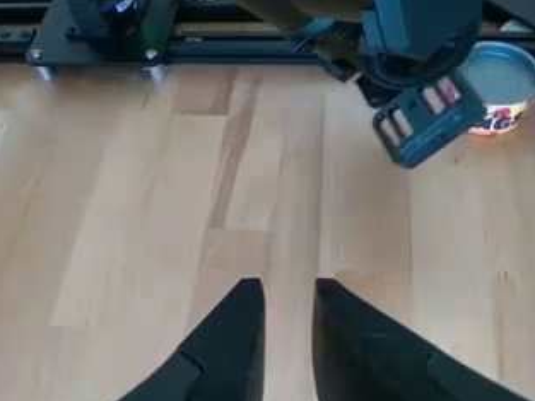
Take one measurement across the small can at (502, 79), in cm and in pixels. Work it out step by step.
True size ~ 6.8 cm
Edges: (497, 41), (510, 131)
Apparent size = sqrt((510 - 497)**2 + (131 - 41)**2) = 91 px
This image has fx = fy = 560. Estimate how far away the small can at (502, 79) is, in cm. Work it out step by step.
Distance from the camera = focal length * true size / apparent size = 560 * 6.8 / 91 = 41.8 cm
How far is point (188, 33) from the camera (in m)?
0.488
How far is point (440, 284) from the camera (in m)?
0.348
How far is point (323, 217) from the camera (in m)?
0.387
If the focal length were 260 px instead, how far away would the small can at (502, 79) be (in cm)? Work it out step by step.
Distance from the camera = focal length * true size / apparent size = 260 * 6.8 / 91 = 19.4 cm
